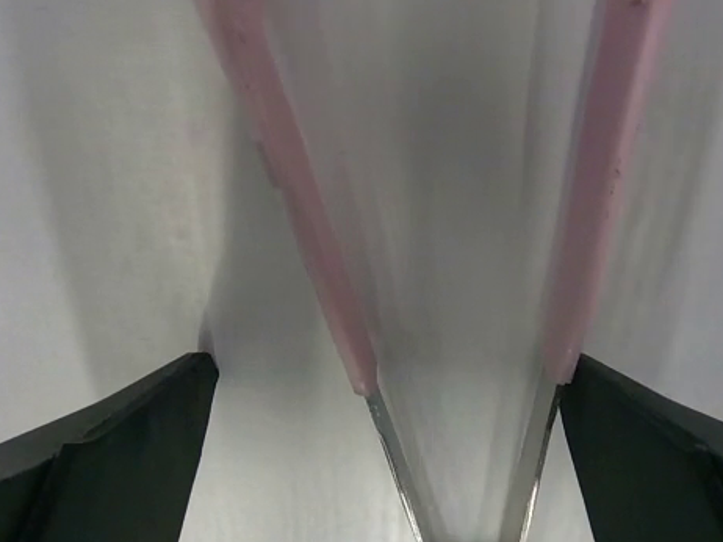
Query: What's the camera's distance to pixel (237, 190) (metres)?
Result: About 0.134 metres.
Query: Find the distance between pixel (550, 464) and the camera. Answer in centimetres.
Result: About 16.0 centimetres.
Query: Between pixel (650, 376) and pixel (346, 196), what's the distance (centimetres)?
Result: About 8.7 centimetres.
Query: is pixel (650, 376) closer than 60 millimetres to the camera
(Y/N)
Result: N.
